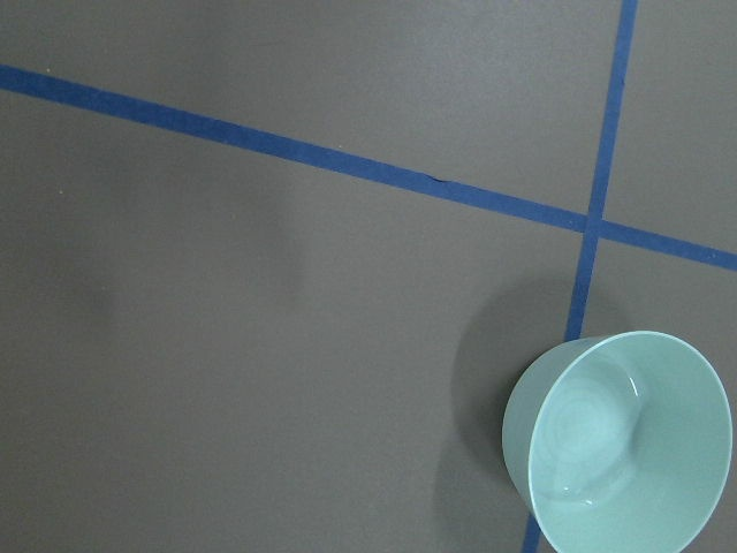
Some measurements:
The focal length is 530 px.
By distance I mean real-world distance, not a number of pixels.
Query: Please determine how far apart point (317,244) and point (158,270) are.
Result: 7.3cm.
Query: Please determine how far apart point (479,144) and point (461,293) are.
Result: 7.8cm.
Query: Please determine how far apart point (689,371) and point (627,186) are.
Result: 10.5cm.
